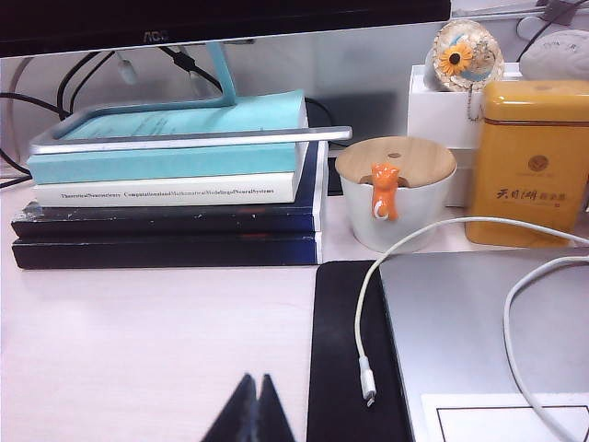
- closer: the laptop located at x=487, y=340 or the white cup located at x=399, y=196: laptop
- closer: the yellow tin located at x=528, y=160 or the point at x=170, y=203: yellow tin located at x=528, y=160
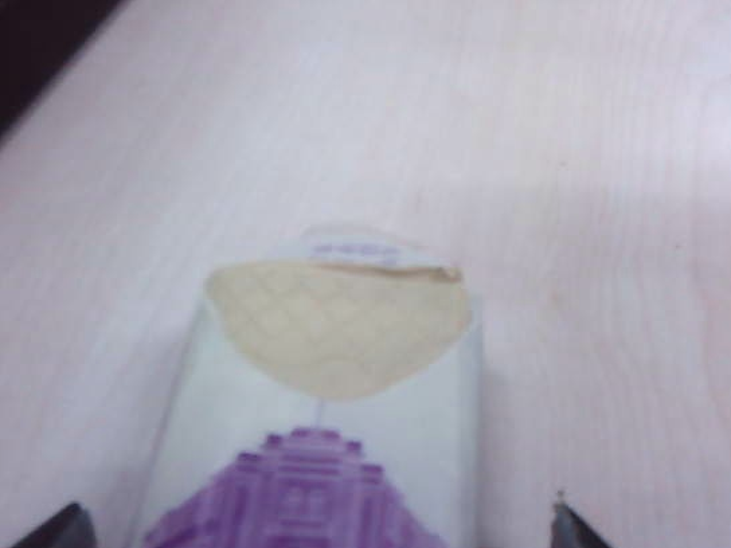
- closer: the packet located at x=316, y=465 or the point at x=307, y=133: packet located at x=316, y=465
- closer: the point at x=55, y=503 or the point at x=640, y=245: point at x=55, y=503
